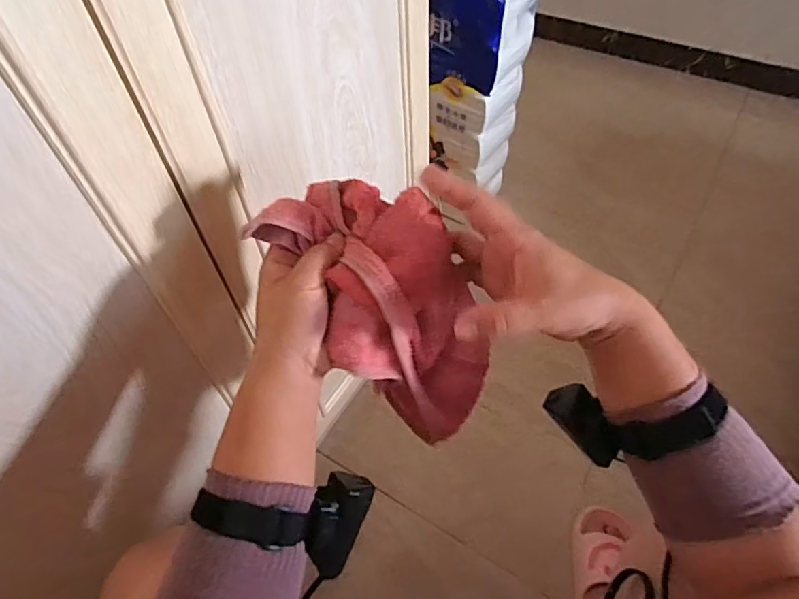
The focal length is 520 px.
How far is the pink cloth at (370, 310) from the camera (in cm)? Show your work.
Edges: (310, 185), (468, 418)
Real size ~ 22.1 cm
Size in pixels = sqrt((468 - 310)**2 + (418 - 185)**2) = 282 px
Distance = focal length * real size / size in pixels = 520 * 22.1 / 282 = 40.8 cm
